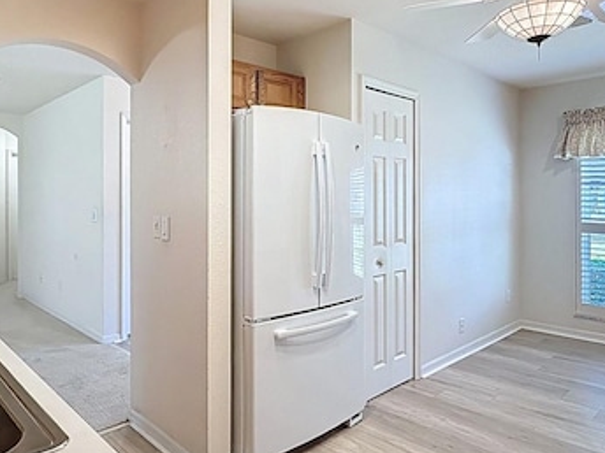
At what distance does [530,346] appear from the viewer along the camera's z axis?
449cm

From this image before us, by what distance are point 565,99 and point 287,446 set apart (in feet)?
14.0

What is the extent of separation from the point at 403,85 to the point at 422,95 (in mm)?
265

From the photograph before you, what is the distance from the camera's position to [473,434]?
2.83 meters

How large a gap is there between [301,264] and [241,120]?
0.80m

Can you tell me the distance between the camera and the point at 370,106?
126 inches

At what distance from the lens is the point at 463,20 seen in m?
3.05

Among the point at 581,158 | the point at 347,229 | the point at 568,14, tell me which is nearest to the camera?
the point at 568,14

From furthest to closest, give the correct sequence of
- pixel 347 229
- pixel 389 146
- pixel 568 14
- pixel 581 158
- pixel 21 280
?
pixel 21 280 > pixel 581 158 > pixel 389 146 > pixel 347 229 > pixel 568 14

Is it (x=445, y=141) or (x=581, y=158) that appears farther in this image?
(x=581, y=158)

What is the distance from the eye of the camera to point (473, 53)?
12.5ft

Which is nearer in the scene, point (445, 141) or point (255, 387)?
point (255, 387)

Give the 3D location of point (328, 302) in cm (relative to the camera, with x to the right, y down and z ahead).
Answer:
(14, 42, 266)

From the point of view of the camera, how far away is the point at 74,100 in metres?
4.94

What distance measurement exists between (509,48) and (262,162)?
2.48 metres

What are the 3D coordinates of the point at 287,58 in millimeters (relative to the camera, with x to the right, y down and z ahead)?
(-113, -1255, 3473)

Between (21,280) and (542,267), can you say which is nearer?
(542,267)

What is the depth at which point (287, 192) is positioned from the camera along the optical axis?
7.94ft

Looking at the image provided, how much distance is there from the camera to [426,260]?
12.3ft

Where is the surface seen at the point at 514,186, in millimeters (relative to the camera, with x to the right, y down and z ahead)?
(2218, -425, 4998)

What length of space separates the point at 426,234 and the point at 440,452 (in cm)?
162

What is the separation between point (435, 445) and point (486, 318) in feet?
6.92

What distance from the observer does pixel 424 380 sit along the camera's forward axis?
3.67 m
